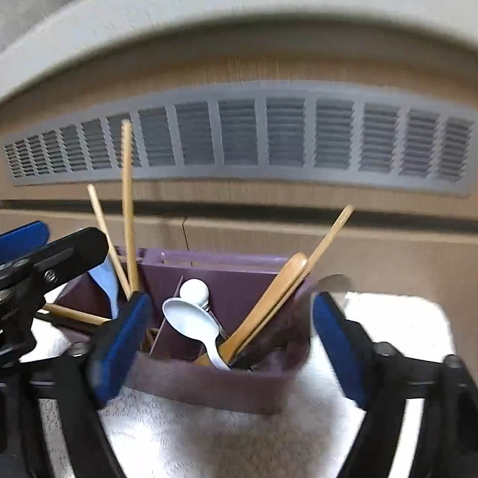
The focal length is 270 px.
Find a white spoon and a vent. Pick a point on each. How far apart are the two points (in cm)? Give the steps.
White spoon: at (185, 317), depth: about 16.4 cm
Vent: at (284, 114), depth: about 19.1 cm
Difference in the image plane: about 16.1 cm
Depth difference = 19.1 - 16.4 = 2.7 cm
Distance = sqrt(difference in the image plane^2 + depth difference^2) = sqrt(16.1^2 + 2.7^2) = 16.3 cm
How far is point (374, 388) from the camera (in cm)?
6.0
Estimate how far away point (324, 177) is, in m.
0.212
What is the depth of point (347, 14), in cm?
12.2
